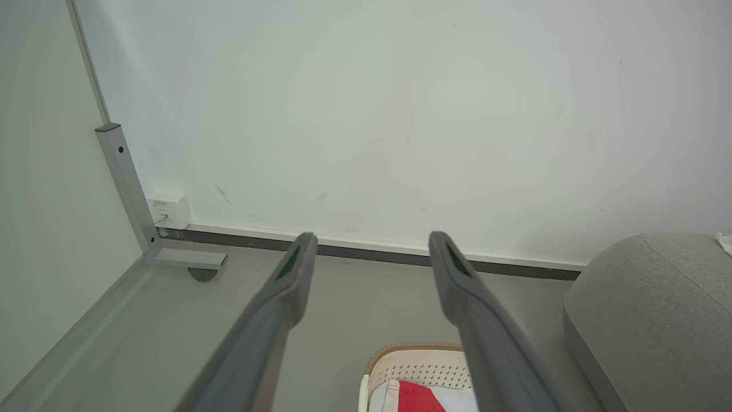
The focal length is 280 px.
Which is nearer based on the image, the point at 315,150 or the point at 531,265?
the point at 315,150

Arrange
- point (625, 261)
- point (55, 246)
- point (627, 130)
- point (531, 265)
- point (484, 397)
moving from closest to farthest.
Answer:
point (484, 397) → point (55, 246) → point (625, 261) → point (627, 130) → point (531, 265)

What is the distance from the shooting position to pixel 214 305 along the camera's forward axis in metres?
0.662

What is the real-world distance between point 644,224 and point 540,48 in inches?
23.89

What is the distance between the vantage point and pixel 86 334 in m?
0.534

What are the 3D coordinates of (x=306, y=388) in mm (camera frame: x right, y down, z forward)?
(-116, 328, 528)

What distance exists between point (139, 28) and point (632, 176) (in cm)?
119.3

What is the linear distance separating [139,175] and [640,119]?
4.115 ft

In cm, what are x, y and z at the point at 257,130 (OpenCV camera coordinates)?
(-26.3, -21.0, 66.2)

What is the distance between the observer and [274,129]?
0.659m

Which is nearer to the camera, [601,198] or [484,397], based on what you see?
[484,397]

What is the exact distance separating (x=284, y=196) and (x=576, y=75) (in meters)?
0.734

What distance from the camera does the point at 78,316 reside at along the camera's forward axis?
49.7cm

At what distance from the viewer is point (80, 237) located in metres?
0.487

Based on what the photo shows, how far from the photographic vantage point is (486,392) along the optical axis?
63 mm

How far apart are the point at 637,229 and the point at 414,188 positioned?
0.664m

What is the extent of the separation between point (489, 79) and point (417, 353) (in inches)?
22.29

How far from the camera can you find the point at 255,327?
0.069m

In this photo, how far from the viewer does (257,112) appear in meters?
0.639

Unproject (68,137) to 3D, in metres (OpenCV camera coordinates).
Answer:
(-0.504, -0.136, 0.444)

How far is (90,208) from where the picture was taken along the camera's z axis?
50.0 centimetres

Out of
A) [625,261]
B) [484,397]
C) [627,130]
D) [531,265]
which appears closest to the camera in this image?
[484,397]

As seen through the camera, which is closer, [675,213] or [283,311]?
[283,311]
